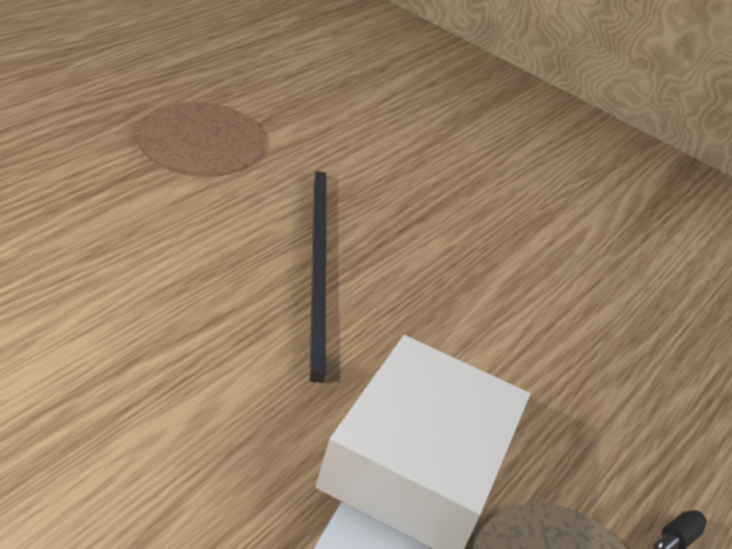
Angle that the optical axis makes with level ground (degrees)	42 deg
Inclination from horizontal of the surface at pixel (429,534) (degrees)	81 deg
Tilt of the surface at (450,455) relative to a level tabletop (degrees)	9 deg
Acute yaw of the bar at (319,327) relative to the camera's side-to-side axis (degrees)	88 deg
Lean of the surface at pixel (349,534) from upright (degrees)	90 deg
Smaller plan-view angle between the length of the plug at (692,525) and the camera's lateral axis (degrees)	37 deg
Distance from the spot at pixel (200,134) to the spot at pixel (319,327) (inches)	9 inches
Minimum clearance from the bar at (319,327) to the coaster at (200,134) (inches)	2 inches
